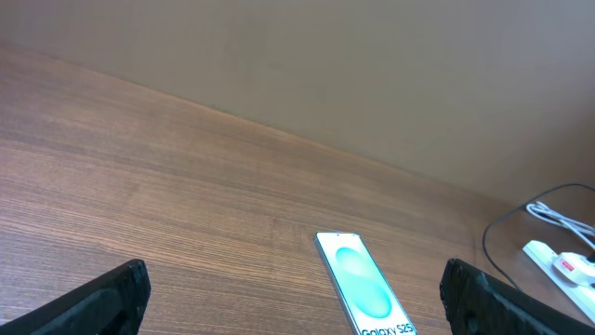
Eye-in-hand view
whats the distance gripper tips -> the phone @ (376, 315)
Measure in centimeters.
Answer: 26.2 cm.
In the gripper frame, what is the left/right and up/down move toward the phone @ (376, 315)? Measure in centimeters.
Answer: 8.3 cm to the right, 20.3 cm down.
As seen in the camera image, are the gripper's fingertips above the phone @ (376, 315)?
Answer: Yes.
